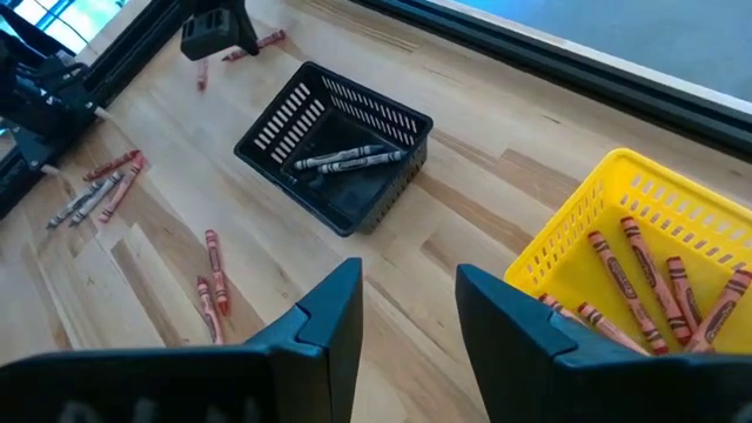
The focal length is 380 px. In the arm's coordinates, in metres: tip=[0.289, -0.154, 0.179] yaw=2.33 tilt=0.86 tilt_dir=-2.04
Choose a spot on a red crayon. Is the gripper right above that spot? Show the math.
Red crayon: at (213, 242)
Going straight down, the gripper lands at: (494, 343)
Gap right in the picture ~ -0.265 m
Gap up in the picture ~ 0.104 m
Picture right, in the arm's axes = (cos(yaw), sin(yaw)) = (cos(2.33), sin(2.33)) = (-0.688, 0.725)
Picture up, in the arm's axes = (-sin(yaw), cos(yaw)) = (-0.725, -0.688)
Move = gap right * picture right + gap up * picture up = -0.265 * (-0.688, 0.725) + 0.104 * (-0.725, -0.688) = (0.107, -0.264) m
Goal = tip + move = (0.289, -0.154) + (0.107, -0.264) = (0.396, -0.418) m
Distance to move = sqrt(0.107**2 + (-0.264)**2) = 0.285 m
Lined up (within 0.02 m)? 0.285 >= 0.02, so no
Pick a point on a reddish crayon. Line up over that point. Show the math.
Reddish crayon: at (651, 334)
Going straight down, the gripper lands at: (494, 343)
Gap right in the picture ~ 0.094 m
Gap up in the picture ~ 0.000 m
Picture right, in the arm's axes = (cos(yaw), sin(yaw)) = (cos(2.33), sin(2.33)) = (-0.688, 0.725)
Picture up, in the arm's axes = (-sin(yaw), cos(yaw)) = (-0.725, -0.688)
Move = gap right * picture right + gap up * picture up = 0.094 * (-0.688, 0.725) + 0.000 * (-0.725, -0.688) = (-0.065, 0.068) m
Goal = tip + move = (0.289, -0.154) + (-0.065, 0.068) = (0.224, -0.086) m
Distance to move = sqrt((-0.065)**2 + 0.068**2) = 0.094 m
Lined up to begin with (within 0.02 m)? 0.094 >= 0.02, so no
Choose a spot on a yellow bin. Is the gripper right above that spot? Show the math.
Yellow bin: at (696, 225)
Going straight down, the gripper lands at: (494, 343)
Gap right in the picture ~ 0.128 m
Gap up in the picture ~ 0.059 m
Picture right, in the arm's axes = (cos(yaw), sin(yaw)) = (cos(2.33), sin(2.33)) = (-0.688, 0.725)
Picture up, in the arm's axes = (-sin(yaw), cos(yaw)) = (-0.725, -0.688)
Move = gap right * picture right + gap up * picture up = 0.128 * (-0.688, 0.725) + 0.059 * (-0.725, -0.688) = (-0.131, 0.052) m
Goal = tip + move = (0.289, -0.154) + (-0.131, 0.052) = (0.158, -0.102) m
Distance to move = sqrt((-0.131)**2 + 0.052**2) = 0.141 m
Lined up (within 0.02 m)? 0.141 >= 0.02, so no
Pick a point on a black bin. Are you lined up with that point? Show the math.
Black bin: at (327, 116)
Going straight down, the gripper lands at: (494, 343)
Gap right in the picture ~ -0.140 m
Gap up in the picture ~ 0.224 m
Picture right, in the arm's axes = (cos(yaw), sin(yaw)) = (cos(2.33), sin(2.33)) = (-0.688, 0.725)
Picture up, in the arm's axes = (-sin(yaw), cos(yaw)) = (-0.725, -0.688)
Move = gap right * picture right + gap up * picture up = -0.140 * (-0.688, 0.725) + 0.224 * (-0.725, -0.688) = (-0.066, -0.256) m
Goal = tip + move = (0.289, -0.154) + (-0.066, -0.256) = (0.223, -0.410) m
Distance to move = sqrt((-0.066)**2 + (-0.256)**2) = 0.264 m
Lined up (within 0.02 m)? 0.264 >= 0.02, so no
